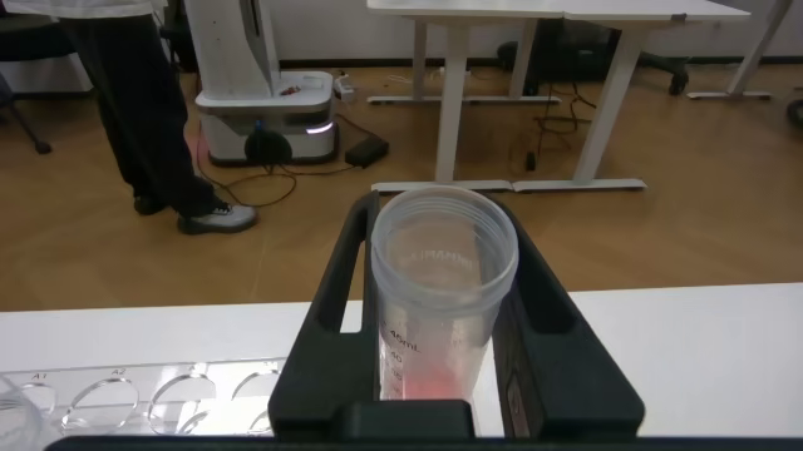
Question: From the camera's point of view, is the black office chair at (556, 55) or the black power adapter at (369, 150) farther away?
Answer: the black office chair

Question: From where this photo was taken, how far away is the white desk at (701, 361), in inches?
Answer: approx. 11.1 inches

